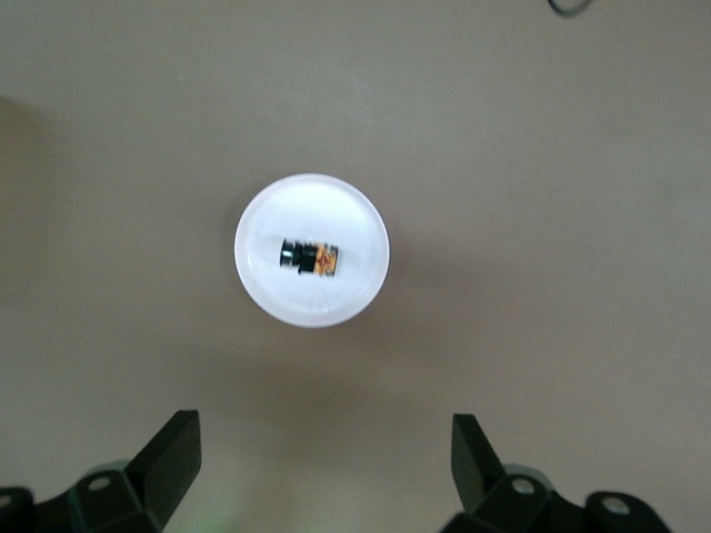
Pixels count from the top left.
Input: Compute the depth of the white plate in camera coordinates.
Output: ~51.0 cm
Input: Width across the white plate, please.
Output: ~18.3 cm
